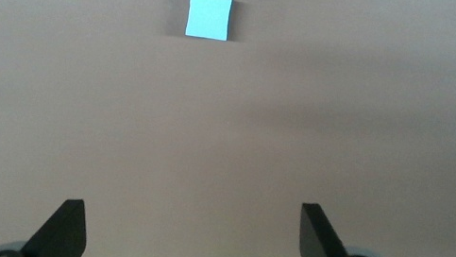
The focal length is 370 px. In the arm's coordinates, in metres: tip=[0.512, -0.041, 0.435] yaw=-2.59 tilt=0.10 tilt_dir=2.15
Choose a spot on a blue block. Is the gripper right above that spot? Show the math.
Blue block: pixel (210, 10)
Spot straight below the gripper: (209, 73)
Offset right in the picture: about 0.005 m
Offset up in the picture: about 0.099 m
Picture right, in the arm's axes = (cos(yaw), sin(yaw)) = (cos(-2.59), sin(-2.59)) = (-0.852, -0.524)
Picture up, in the arm's axes = (-sin(yaw), cos(yaw)) = (0.524, -0.852)
Move = offset right * picture right + offset up * picture up = 0.005 * (-0.852, -0.524) + 0.099 * (0.524, -0.852) = (0.048, -0.087) m
New position = tip + move = (0.512, -0.041) + (0.048, -0.087) = (0.560, -0.128) m
Length of the move = sqrt(0.048^2 + (-0.087)^2) = 0.099 m
Lined up (within 0.02 m)? 0.099 >= 0.02, so no
